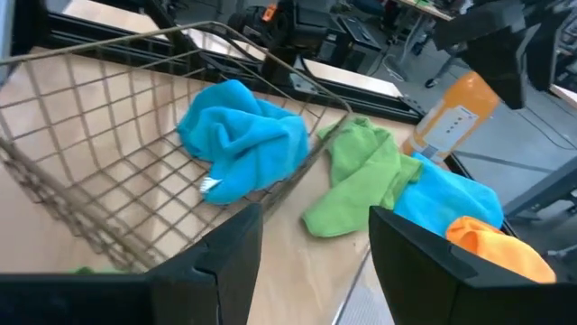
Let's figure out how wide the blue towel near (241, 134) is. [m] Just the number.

0.138

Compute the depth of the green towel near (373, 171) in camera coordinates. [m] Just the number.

0.420

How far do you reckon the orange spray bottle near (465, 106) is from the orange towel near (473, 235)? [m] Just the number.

0.215

